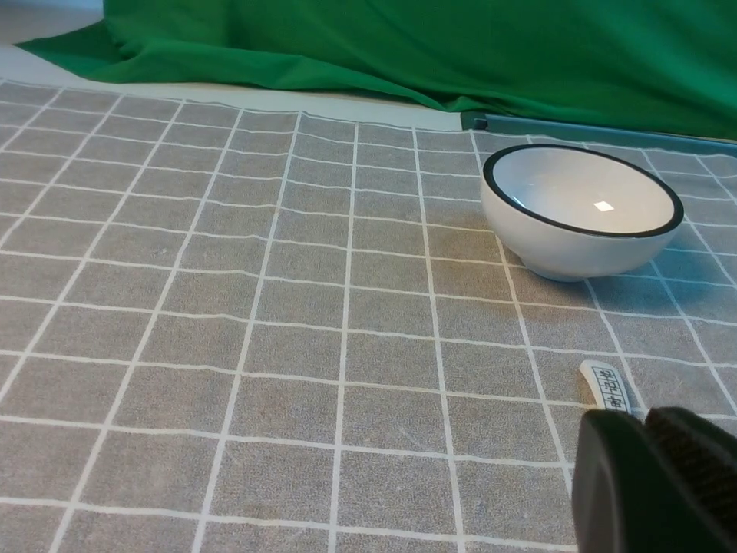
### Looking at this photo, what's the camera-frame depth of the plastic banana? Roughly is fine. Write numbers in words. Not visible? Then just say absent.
absent

